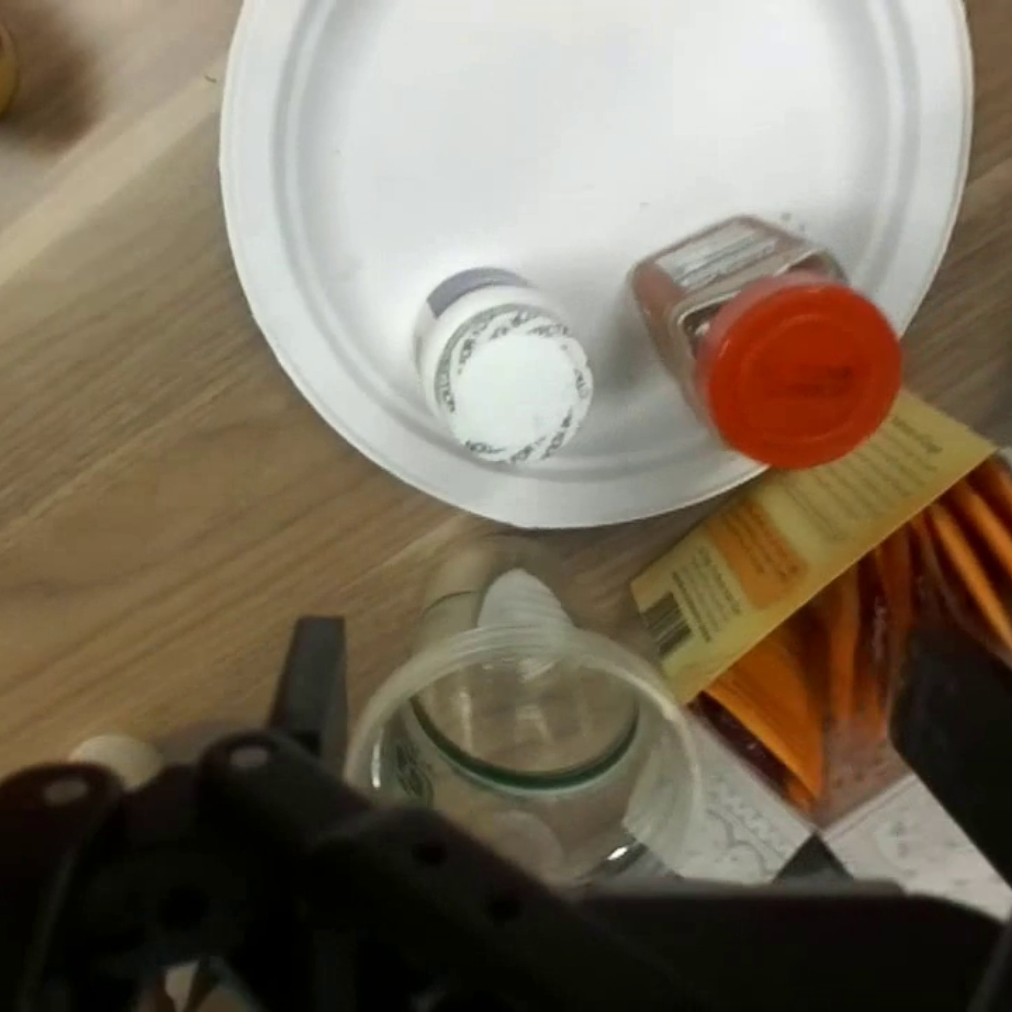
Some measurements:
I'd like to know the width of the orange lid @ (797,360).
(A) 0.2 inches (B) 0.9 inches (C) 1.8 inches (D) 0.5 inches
(C) 1.8 inches
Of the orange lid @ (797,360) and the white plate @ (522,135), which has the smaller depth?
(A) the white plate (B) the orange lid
(B) the orange lid
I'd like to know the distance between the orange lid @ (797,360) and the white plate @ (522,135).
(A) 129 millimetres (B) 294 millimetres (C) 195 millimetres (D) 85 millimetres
(A) 129 millimetres
